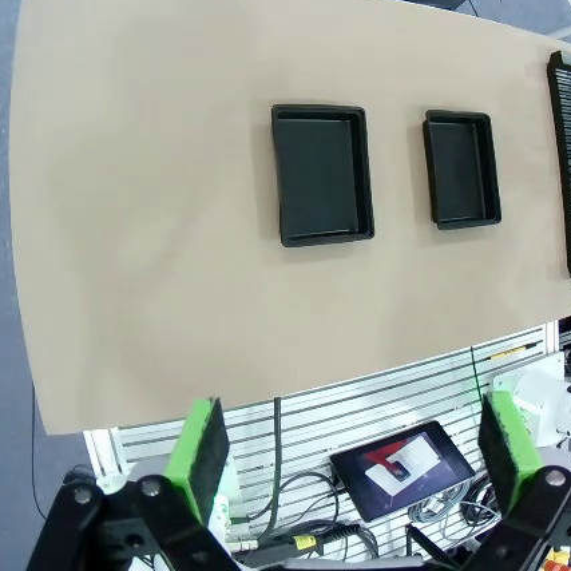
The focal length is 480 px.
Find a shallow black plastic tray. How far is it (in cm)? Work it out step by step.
Position in the image: (458, 137)
Opposite edges: (455, 113), (467, 226)
Apparent span = sqrt((467 - 455)^2 + (226 - 113)^2) = 114 px
Physical span: about 18.8 cm
Depth = focal length * physical span / apparent span = 480 * 18.8 / 114 = 79.2 cm
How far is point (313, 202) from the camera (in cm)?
66.5
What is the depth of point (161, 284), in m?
0.57
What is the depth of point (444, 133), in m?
0.77
